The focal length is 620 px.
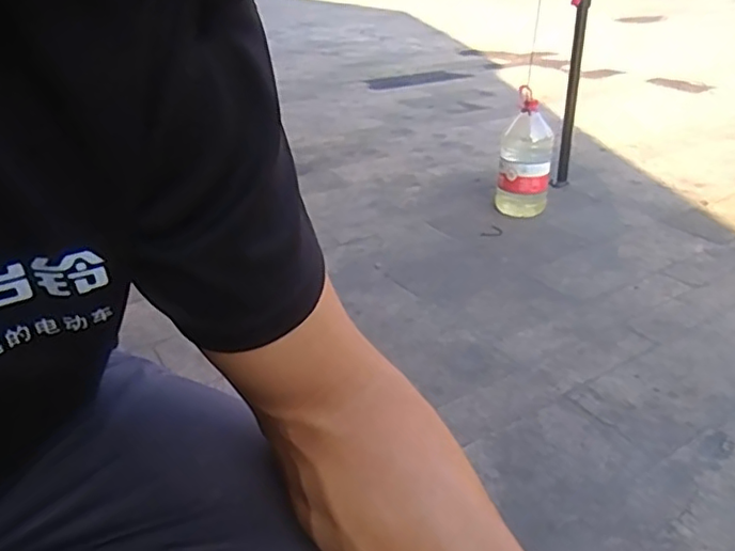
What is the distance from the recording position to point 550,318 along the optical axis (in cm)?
132.1

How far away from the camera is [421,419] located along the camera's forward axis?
330 mm

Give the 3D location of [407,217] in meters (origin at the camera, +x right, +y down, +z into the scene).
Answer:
(0.117, -0.170, 1.818)

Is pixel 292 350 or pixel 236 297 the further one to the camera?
pixel 292 350

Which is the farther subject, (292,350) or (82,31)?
(292,350)

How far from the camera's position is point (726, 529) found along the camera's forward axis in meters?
0.880

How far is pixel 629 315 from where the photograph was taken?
1.350 m

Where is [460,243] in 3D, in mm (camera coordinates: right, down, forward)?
(242, -81, 1613)

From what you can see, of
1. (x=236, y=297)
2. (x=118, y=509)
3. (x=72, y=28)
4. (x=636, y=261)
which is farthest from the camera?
(x=636, y=261)

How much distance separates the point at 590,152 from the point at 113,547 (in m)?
2.139

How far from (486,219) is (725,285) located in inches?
24.64

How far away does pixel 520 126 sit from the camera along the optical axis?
1.684 m

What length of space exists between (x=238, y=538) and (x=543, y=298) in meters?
1.155

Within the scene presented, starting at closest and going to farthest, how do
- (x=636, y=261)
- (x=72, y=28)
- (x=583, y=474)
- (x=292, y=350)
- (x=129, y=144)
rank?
1. (x=72, y=28)
2. (x=129, y=144)
3. (x=292, y=350)
4. (x=583, y=474)
5. (x=636, y=261)

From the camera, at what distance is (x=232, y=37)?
0.760ft

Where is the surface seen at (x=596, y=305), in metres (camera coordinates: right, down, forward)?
(0.512, 0.068, 1.394)

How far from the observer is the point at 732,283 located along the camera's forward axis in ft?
4.771

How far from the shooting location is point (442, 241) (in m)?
1.651

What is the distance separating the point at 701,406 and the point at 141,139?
1147 mm

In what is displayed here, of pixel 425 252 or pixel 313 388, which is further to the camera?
pixel 425 252

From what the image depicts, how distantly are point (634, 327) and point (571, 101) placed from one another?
2.691ft

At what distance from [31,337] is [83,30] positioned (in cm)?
12.2

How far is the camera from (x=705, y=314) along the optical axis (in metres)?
1.345
